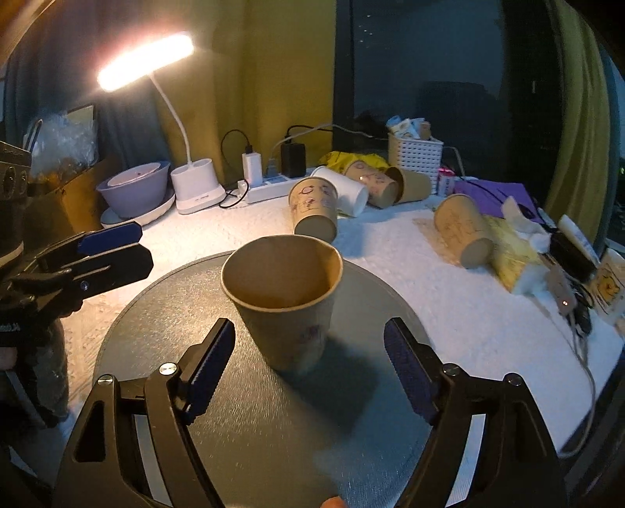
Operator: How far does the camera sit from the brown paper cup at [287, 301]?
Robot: I'd say 188 millimetres.
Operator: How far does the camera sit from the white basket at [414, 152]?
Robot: I'd say 413 millimetres.
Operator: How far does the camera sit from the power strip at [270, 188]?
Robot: I'd say 437 millimetres.
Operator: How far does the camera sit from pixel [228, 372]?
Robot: I'd say 168 millimetres.
